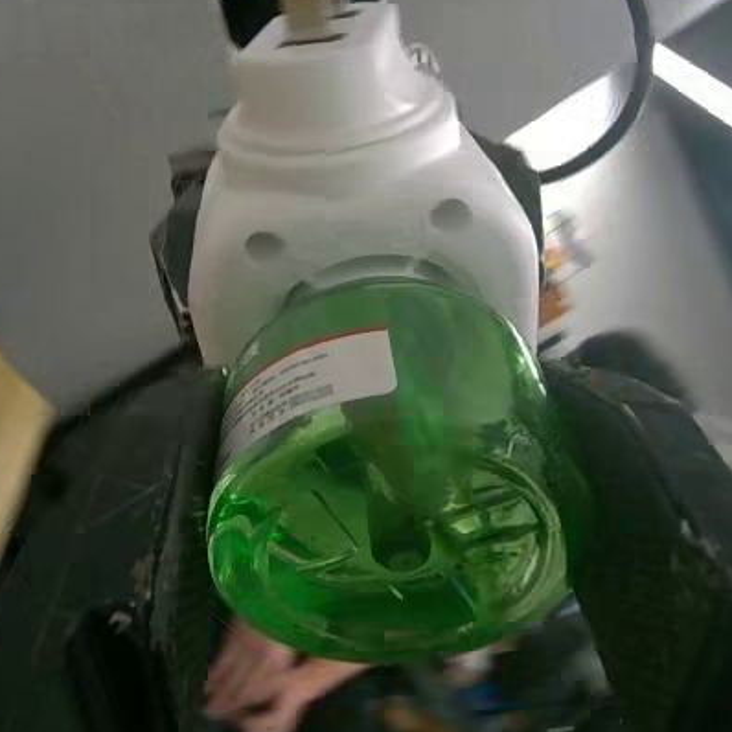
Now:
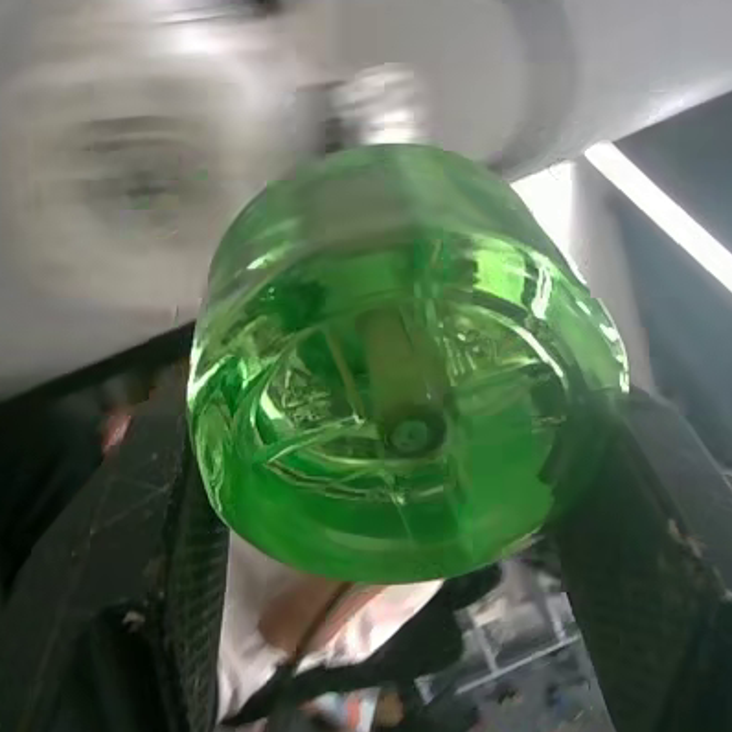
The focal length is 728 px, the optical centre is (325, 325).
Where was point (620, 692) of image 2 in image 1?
on the gripper
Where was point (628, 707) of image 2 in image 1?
on the gripper
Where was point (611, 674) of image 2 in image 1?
on the gripper
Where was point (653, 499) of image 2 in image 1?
on the gripper
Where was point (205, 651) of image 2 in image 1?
on the gripper
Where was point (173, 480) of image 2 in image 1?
on the gripper
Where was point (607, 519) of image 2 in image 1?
on the gripper
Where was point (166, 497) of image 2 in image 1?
on the gripper
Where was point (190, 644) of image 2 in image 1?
on the gripper
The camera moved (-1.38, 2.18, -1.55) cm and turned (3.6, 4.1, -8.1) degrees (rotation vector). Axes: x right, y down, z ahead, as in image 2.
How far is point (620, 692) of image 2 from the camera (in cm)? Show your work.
Match in image 1: it moves with the camera, so can't triangulate
Estimated depth ≈ 7.0 cm
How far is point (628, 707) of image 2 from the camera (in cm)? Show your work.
Match in image 1: it moves with the camera, so can't triangulate
Estimated depth ≈ 6.9 cm
